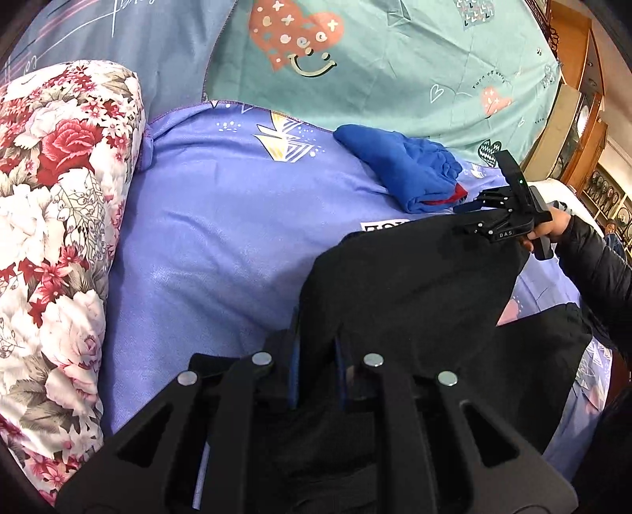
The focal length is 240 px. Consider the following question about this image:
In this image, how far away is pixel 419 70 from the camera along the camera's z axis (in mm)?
372

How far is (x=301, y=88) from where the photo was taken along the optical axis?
14.80 inches

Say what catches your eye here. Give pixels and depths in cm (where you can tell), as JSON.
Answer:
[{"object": "black pants", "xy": [415, 277]}, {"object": "folded blue garment", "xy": [403, 170], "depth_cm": 32.6}, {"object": "purple bedsheet", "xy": [205, 237], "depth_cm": 23.2}]

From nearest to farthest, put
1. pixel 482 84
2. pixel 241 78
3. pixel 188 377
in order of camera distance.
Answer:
pixel 188 377 < pixel 241 78 < pixel 482 84

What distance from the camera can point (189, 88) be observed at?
0.823 ft

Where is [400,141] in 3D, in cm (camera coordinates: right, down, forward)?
(14.8, -19.1, 37.5)

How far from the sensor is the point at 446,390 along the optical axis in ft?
0.197

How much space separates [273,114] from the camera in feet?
1.144

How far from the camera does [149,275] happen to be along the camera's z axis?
0.188 m

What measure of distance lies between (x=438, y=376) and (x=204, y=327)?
18.1cm

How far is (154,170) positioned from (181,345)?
0.241 m

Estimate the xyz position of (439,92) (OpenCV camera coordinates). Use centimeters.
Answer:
(29.1, -37.2, 42.5)

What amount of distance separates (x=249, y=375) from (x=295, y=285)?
161mm

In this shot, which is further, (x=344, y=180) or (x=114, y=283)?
(x=344, y=180)

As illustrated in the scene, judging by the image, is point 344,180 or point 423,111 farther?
point 423,111

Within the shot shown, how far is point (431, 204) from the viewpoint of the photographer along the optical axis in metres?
0.364

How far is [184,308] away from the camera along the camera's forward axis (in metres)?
0.186

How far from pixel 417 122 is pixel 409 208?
296mm
